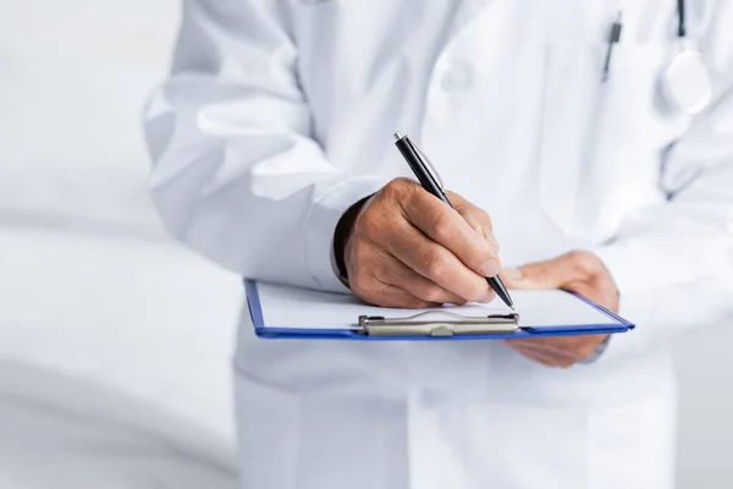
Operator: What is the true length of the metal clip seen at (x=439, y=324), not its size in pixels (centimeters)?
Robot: 9.3 centimeters.
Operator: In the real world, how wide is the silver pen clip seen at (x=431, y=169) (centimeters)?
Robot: 0.4 centimeters.
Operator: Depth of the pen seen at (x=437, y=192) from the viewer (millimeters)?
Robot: 987 millimeters.
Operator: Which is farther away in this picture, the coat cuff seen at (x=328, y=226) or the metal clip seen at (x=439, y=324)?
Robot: The coat cuff.
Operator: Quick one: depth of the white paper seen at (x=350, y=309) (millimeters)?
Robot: 992 millimeters.
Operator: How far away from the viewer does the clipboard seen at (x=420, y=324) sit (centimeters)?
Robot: 92.5 centimeters.
